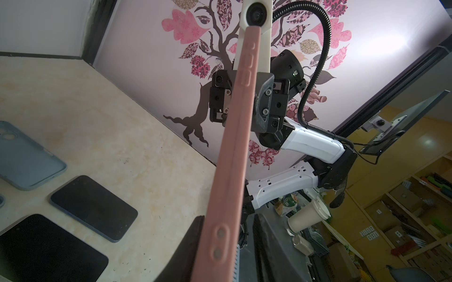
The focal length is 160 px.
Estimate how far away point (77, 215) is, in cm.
29.4
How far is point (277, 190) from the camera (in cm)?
44.6
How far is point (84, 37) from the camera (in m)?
0.63
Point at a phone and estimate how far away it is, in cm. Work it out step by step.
Position in the image: (82, 199)
Endpoints: (64, 186), (127, 229)
Span in the image = sqrt((127 - 64)^2 + (229 - 186)^2) = 76 px
Physical span: about 14.6 cm
Depth = focal length * physical span / span in the image = 160 * 14.6 / 76 = 30.7 cm
